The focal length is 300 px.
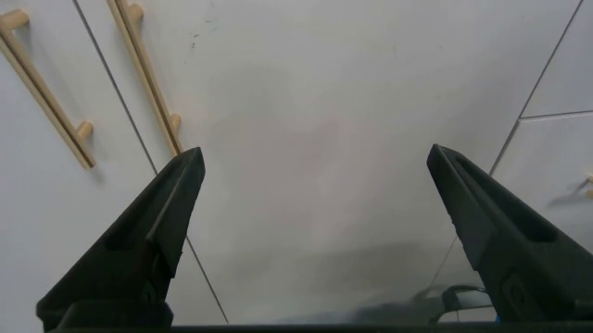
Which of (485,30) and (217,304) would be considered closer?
(485,30)

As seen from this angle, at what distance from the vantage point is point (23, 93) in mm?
274

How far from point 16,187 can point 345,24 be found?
398 mm

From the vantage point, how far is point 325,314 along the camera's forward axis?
637 millimetres

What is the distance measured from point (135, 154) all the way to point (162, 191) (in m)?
0.267

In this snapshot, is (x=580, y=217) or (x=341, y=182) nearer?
(x=341, y=182)

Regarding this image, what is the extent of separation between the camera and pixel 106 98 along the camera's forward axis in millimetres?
287

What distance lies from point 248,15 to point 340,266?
413mm

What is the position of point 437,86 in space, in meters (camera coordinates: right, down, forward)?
(0.146, -0.084, 0.306)

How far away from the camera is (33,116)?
0.943 ft

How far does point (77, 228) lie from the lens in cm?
39.4

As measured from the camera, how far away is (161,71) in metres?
0.275

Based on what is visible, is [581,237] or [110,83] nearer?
[110,83]

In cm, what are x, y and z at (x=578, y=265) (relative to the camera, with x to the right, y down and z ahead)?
(6.7, 2.3, 6.9)

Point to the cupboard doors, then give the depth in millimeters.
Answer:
[306, 110], 313 millimeters

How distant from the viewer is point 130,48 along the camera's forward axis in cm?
23.9

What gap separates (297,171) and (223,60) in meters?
0.153

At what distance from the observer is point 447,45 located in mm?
279
